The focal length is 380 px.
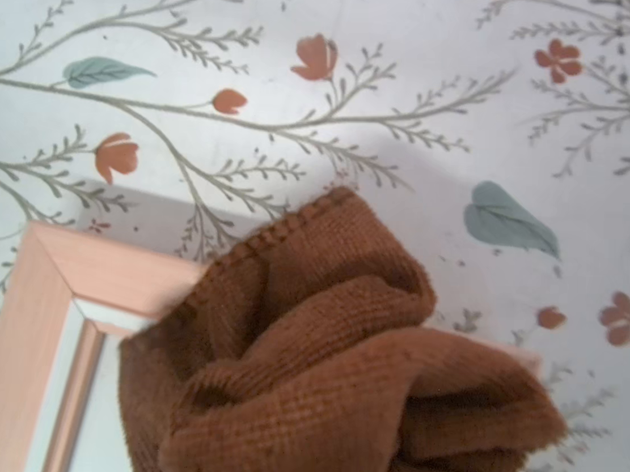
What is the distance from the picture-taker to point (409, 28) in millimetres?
137

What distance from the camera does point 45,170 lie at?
13.1 centimetres

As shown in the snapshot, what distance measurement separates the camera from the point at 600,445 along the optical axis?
0.114m

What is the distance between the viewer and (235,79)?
0.135m

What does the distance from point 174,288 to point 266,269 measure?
0.036 m

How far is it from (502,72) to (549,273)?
65 millimetres

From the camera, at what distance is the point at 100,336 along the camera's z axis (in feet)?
0.415

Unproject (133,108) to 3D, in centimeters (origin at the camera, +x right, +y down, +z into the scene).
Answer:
(-6.3, -4.1, 13.4)

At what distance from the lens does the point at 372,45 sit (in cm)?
13.6

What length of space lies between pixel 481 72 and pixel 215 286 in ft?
0.362

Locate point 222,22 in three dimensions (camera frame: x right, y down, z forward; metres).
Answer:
(-0.033, -0.070, 0.139)

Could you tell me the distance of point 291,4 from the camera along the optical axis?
0.139 m

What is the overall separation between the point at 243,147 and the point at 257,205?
0.019 meters

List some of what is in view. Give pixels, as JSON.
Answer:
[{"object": "cloth", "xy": [301, 403]}]

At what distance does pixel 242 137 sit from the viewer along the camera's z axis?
0.432ft
